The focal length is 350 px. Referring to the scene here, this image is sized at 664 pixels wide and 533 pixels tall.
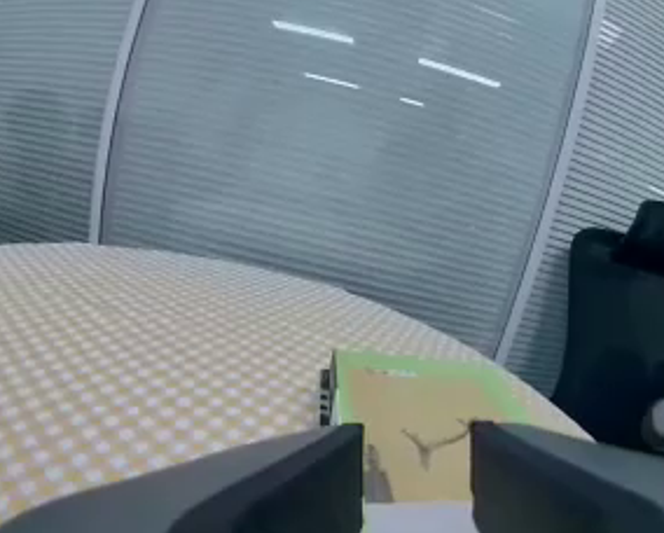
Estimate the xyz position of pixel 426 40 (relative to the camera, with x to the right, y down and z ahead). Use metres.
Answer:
(0.197, -0.514, 0.689)

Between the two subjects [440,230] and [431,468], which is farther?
[440,230]

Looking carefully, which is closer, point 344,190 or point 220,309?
point 220,309

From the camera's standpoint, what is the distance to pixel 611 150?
0.69 metres

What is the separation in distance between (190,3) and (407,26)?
52.0 centimetres

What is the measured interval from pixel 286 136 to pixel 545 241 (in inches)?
26.32

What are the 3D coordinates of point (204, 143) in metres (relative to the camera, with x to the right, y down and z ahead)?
(-0.302, -0.280, 0.793)

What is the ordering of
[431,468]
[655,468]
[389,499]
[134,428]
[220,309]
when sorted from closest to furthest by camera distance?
[655,468] < [389,499] < [431,468] < [134,428] < [220,309]

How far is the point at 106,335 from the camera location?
0.38 m

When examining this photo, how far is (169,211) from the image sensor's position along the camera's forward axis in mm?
838

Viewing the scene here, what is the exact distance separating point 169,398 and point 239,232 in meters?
0.57

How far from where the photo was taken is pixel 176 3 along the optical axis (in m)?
0.72

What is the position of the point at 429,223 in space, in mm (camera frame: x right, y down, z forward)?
(223, -101, 789)

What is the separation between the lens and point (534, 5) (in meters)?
0.63

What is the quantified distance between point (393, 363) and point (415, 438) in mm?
99

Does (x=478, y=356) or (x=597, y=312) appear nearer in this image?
(x=478, y=356)

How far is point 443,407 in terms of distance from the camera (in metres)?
0.25

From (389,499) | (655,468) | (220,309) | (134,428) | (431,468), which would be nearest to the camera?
(655,468)

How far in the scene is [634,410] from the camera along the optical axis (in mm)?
625

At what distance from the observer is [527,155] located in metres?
0.73

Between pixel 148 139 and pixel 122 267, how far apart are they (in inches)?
15.36

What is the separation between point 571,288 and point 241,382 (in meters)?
0.76

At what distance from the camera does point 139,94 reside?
2.547 feet
